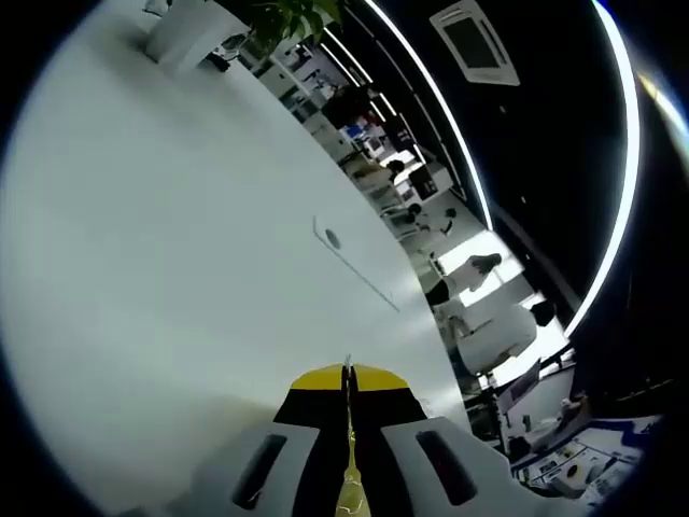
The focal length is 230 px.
Q1. How far apart, point to point, are the surface at (407, 252) and the surface at (283, 234), in centimeters? Tell me briefly.
A1. The Euclidean distance from the surface at (407, 252) to the surface at (283, 234) measures 349.0 cm.

Q2. In this picture, how far from the camera is the surface at (454, 416), in centimeters? Tell me briefly.
A2. Seen from the camera, the surface at (454, 416) lies at a depth of 46.3 cm.

Q3. Work out how far the surface at (346, 161) is from the surface at (194, 178). Measure in centimeters. Tell me briefly.
A3. The straight-line distance between the surface at (346, 161) and the surface at (194, 178) is 344.1 cm.

